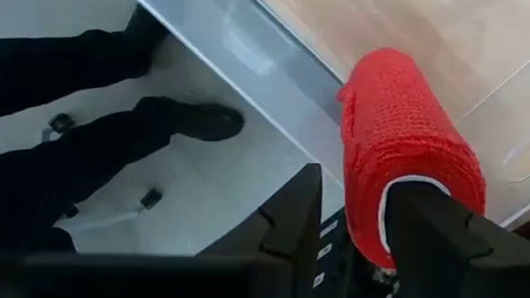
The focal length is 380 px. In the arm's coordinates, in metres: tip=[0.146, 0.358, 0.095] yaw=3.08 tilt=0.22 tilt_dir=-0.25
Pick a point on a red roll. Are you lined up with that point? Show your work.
Red roll: pixel (405, 146)
Where the gripper would land: (352, 178)
Offset right in the picture ~ 0.014 m
Offset up in the picture ~ 0.016 m
Picture right, in the arm's axes = (cos(yaw), sin(yaw)) = (cos(3.08), sin(3.08)) = (-0.998, 0.062)
Picture up, in the arm's axes = (-sin(yaw), cos(yaw)) = (-0.062, -0.998)
Move = offset right * picture right + offset up * picture up = 0.014 * (-0.998, 0.062) + 0.016 * (-0.062, -0.998) = (-0.015, -0.015) m
New position = tip + move = (0.146, 0.358) + (-0.015, -0.015) = (0.131, 0.343) m
Distance to move = sqrt((-0.015)**2 + (-0.015)**2) = 0.021 m
Lined up (within 0.02 m)? 0.021 >= 0.02, so no
